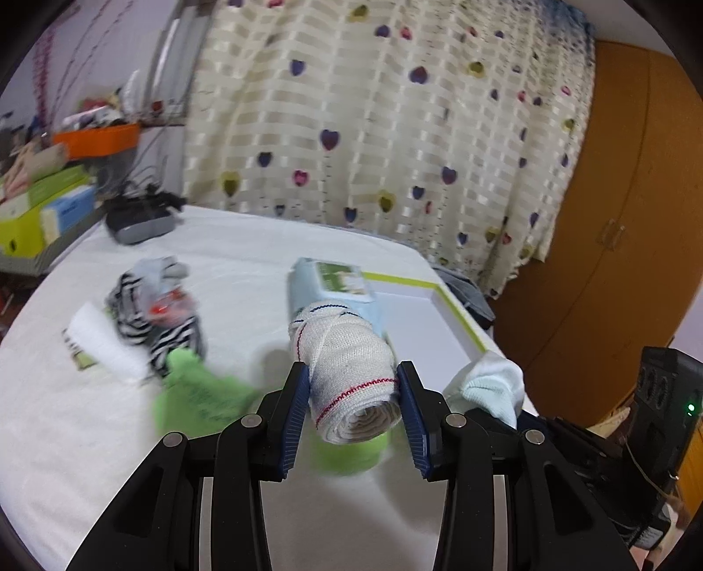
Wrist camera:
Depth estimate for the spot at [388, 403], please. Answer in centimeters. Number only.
10.3
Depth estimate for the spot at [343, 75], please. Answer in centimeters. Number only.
55.2
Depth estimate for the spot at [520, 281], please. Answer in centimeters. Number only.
100.0
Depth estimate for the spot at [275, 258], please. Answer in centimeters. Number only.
44.8
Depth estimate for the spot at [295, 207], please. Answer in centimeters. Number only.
75.8
